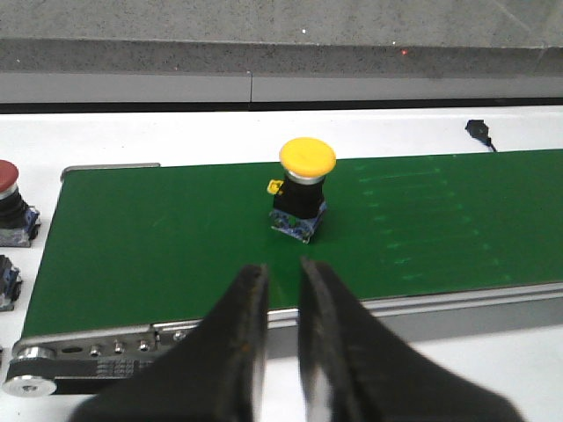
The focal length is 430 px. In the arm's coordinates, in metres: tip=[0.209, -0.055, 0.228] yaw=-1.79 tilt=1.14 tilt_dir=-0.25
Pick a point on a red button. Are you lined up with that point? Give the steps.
Red button: at (9, 170)
Where the gripper would land if lowered vertically: below the picture
Gap right in the picture ≈ -0.205 m
Gap up in the picture ≈ 0.199 m
Picture right, in the arm's axes = (cos(yaw), sin(yaw)) = (cos(-1.79), sin(-1.79)) = (-0.217, -0.976)
Picture up, in the arm's axes = (-sin(yaw), cos(yaw)) = (0.976, -0.217)
Move = gap right × picture right + gap up × picture up = -0.205 × (-0.217, -0.976) + 0.199 × (0.976, -0.217) = (0.239, 0.157) m
Target = tip + move = (0.209, -0.055) + (0.239, 0.157) = (0.448, 0.102) m
Length of the move = √(0.239² + 0.157²) = 0.286 m
Lined up (within 0.02 m)? 0.286 ≥ 0.02, so no
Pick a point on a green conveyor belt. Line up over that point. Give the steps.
Green conveyor belt: at (147, 243)
Where the gripper would land if lowered vertically: below the picture
Gap right in the picture ≈ -0.084 m
Gap up in the picture ≈ 0.138 m
Picture right, in the arm's axes = (cos(yaw), sin(yaw)) = (cos(-1.79), sin(-1.79)) = (-0.217, -0.976)
Picture up, in the arm's axes = (-sin(yaw), cos(yaw)) = (0.976, -0.217)
Move = gap right × picture right + gap up × picture up = -0.084 × (-0.217, -0.976) + 0.138 × (0.976, -0.217) = (0.153, 0.052) m
Target = tip + move = (0.209, -0.055) + (0.153, 0.052) = (0.362, -0.003) m
Length of the move = √(0.153² + 0.052²) = 0.162 m
Lined up to begin with (within 0.02 m)? 0.162 ≥ 0.02, so no
